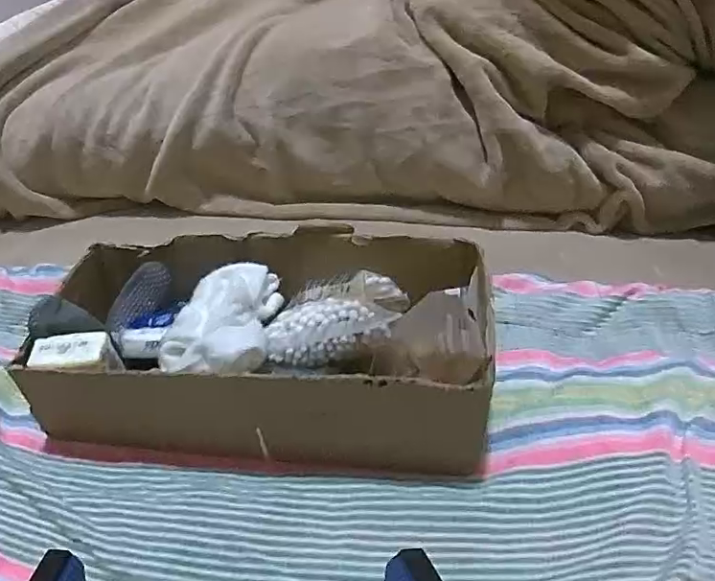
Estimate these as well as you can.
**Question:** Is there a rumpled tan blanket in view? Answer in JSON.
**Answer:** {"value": true}

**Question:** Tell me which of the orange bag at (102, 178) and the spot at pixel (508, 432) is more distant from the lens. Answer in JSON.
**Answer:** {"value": null}

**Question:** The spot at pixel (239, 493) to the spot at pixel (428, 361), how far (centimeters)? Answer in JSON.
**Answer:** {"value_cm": 11.4}

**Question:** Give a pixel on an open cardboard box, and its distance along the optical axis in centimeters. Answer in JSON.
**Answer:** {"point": [264, 414], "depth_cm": 27.3}

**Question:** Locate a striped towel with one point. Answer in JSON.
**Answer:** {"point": [628, 505]}

